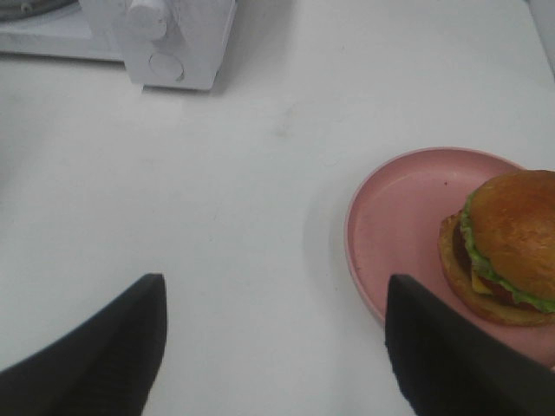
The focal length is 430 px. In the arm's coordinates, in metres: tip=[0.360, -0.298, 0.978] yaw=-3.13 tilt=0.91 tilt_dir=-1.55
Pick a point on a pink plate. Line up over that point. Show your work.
Pink plate: pixel (399, 216)
Going straight down, the gripper lands at: (273, 397)
Gap right in the image ≈ 0.117 m
Gap up in the image ≈ 0.152 m
Image right, in the arm's axes = (cos(yaw), sin(yaw)) = (cos(-3.13), sin(-3.13)) = (-1.000, -0.012)
Image up, in the arm's axes = (-sin(yaw), cos(yaw)) = (0.012, -1.000)
Move = gap right * image right + gap up * image up = 0.117 * (-1.000, -0.012) + 0.152 * (0.012, -1.000) = (-0.115, -0.153) m
New position = tip + move = (0.360, -0.298) + (-0.115, -0.153) = (0.245, -0.451) m
Length of the move = sqrt((-0.115)^2 + (-0.153)^2) = 0.191 m
Lined up before moving (within 0.02 m)? 0.191 >= 0.02, so no
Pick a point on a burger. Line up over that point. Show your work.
Burger: pixel (507, 247)
Going straight down, the gripper lands at: (273, 397)
Gap right in the image ≈ 0.160 m
Gap up in the image ≈ 0.084 m
Image right, in the arm's axes = (cos(yaw), sin(yaw)) = (cos(-3.13), sin(-3.13)) = (-1.000, -0.012)
Image up, in the arm's axes = (-sin(yaw), cos(yaw)) = (0.012, -1.000)
Move = gap right * image right + gap up * image up = 0.160 * (-1.000, -0.012) + 0.084 * (0.012, -1.000) = (-0.159, -0.086) m
New position = tip + move = (0.360, -0.298) + (-0.159, -0.086) = (0.201, -0.384) m
Length of the move = sqrt((-0.159)^2 + (-0.086)^2) = 0.181 m
Lined up before moving (within 0.02 m)? 0.181 >= 0.02, so no
